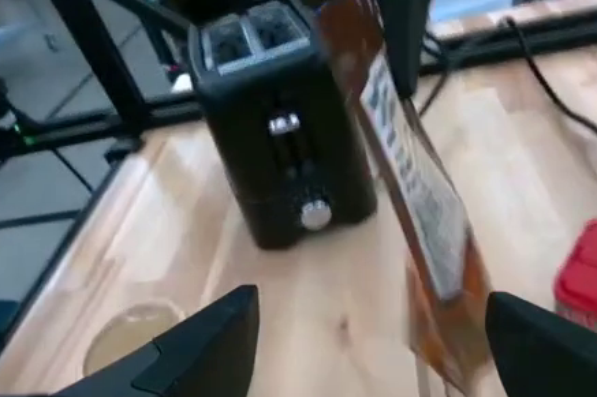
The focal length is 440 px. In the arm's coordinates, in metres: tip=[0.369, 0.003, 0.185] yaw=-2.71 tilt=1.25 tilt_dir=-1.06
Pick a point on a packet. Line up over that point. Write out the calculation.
Packet: at (421, 217)
Where the gripper would land: below the picture
Offset right in the picture: about 0.015 m
Offset up in the picture: about 0.023 m
Picture right, in the arm's axes = (cos(yaw), sin(yaw)) = (cos(-2.71), sin(-2.71)) = (-0.908, -0.418)
Picture up, in the arm's axes = (-sin(yaw), cos(yaw)) = (0.418, -0.908)
Move = offset right * picture right + offset up * picture up = 0.015 * (-0.908, -0.418) + 0.023 * (0.418, -0.908) = (-0.004, -0.027) m
Goal = tip + move = (0.369, 0.003) + (-0.004, -0.027) = (0.365, -0.024) m
Distance to move = sqrt((-0.004)^2 + (-0.027)^2) = 0.027 m
Lined up to begin with (within 0.02 m)? 0.027 >= 0.02, so no
